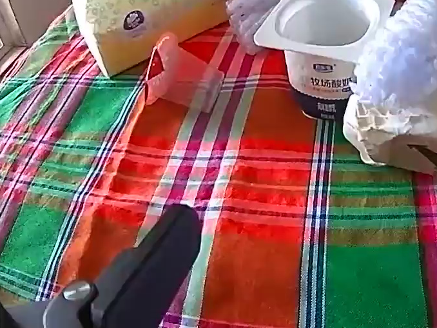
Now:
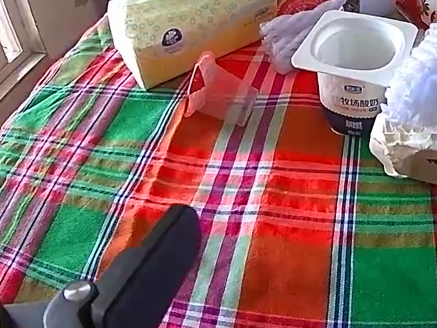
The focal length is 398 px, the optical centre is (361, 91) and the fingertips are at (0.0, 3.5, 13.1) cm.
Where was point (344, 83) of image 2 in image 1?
[313, 61]
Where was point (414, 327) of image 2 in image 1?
out of view
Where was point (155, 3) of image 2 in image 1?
out of view
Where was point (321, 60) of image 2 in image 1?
[287, 37]
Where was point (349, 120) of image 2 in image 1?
[321, 103]
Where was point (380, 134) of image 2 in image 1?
[353, 117]
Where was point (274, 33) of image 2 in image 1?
[242, 11]
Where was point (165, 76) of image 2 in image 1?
[129, 62]
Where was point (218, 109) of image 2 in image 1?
[182, 94]
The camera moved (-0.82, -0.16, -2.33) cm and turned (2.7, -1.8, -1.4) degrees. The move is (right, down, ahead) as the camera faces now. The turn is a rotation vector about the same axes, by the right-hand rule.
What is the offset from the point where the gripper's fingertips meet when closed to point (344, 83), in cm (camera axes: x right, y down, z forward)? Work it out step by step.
Same point in image 1: (313, 61)
Lens distortion: small
Without the rotation = (313, 61) rotated by (-2.7, 1.8, 1.4) degrees = (326, 79)
Parallax in x = 326 - 344 = -18 px
Pixels from centre = 326 - 361 = -35 px
Depth = (focal length * move right - pixels from centre * move ahead) / parallax = (398 * (-0.82) - (-35) * (-2.33)) / (-18) = (-326.36 - 81.55) / (-18) = -407.91 / (-18) = 22.7 cm
Right of the camera = (x - centre x) * depth / focal length = (344 - 361) * 22.7 / 398 = -1.0 cm
Down from the camera = (y - centre y) * depth / focal length = (83 - 91) * 22.7 / 398 = -0.5 cm
From the fingertips = (right, down, depth) - fingertips = (-1.0, -0.5, 22.7) - (0.0, 3.5, 13.1) = (-1.0, -4.0, 9.6) cm
Between the fingers? no
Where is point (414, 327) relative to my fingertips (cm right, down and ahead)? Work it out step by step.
Same point in image 1: out of view, so can't triangulate
Estimated depth ~ 15.4 cm
Right of the camera ~ 2.4 cm
Down from the camera ~ 10.5 cm
From the fingertips = (right, down, depth) - fingertips = (2.4, 10.5, 15.4) - (0.0, 3.5, 13.1) = (2.4, 7.0, 2.3) cm
Between the fingers? no
